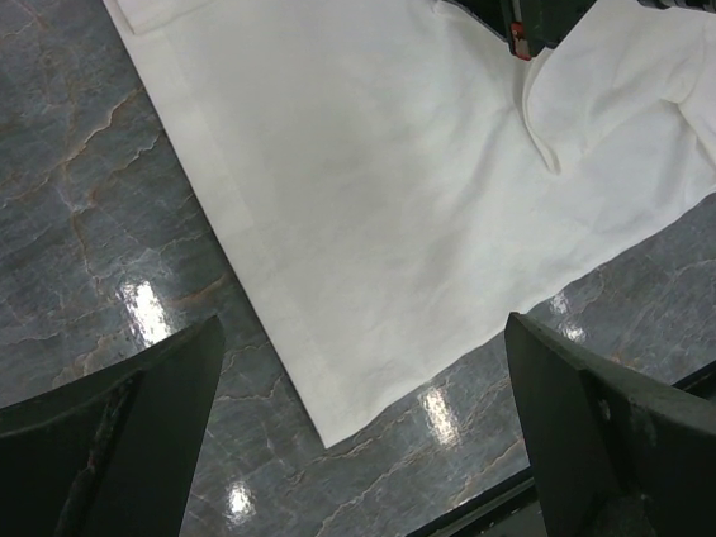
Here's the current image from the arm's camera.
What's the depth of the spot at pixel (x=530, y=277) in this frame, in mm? 305 millimeters
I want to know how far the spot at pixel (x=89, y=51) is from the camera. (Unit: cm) 24 centimeters
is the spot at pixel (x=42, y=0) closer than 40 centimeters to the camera yes
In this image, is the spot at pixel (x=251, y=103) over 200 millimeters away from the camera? yes
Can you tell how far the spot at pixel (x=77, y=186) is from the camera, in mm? 244 millimeters
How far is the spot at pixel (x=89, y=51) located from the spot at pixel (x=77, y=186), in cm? 7 centimeters
